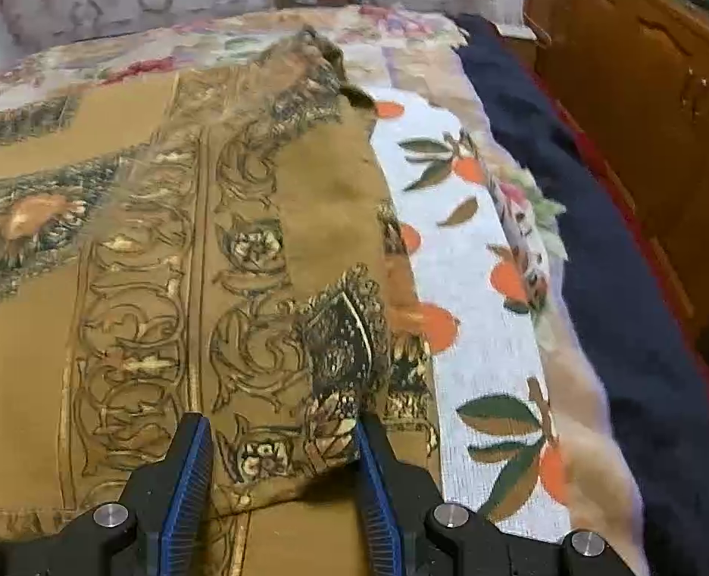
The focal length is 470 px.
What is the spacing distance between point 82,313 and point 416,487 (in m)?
0.14

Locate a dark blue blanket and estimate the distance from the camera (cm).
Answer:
(609, 263), 56.3 cm

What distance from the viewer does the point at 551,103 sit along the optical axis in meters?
0.84

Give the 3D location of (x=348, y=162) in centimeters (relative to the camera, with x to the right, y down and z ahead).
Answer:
(-0.2, -5.7, 20.6)

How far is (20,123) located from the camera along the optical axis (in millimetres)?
269

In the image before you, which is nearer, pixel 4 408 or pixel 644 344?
pixel 4 408

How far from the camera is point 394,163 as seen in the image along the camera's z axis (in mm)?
232

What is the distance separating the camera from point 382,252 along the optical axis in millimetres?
177

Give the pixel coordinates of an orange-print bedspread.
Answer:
[480, 278]

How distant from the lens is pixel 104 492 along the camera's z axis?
4.55 inches

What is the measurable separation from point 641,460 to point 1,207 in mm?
576

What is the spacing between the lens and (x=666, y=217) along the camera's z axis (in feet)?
3.52

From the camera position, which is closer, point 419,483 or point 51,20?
point 419,483

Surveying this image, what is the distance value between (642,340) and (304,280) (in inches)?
19.33

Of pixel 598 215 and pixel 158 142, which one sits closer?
pixel 158 142

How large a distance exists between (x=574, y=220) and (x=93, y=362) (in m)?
0.63

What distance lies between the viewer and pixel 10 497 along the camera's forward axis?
0.11m

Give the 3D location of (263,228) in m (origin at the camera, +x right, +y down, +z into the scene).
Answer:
(-0.036, -0.024, 0.186)

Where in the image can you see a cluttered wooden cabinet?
[685, 97]

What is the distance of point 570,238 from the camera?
591 millimetres
